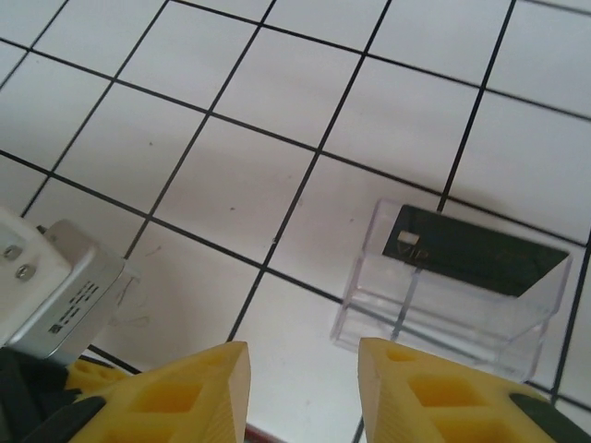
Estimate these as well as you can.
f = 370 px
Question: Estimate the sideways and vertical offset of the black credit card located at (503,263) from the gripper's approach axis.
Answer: right: 11.6 cm / down: 3.9 cm

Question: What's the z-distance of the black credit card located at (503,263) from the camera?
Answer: 20.6 cm

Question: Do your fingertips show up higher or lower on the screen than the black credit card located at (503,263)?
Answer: lower

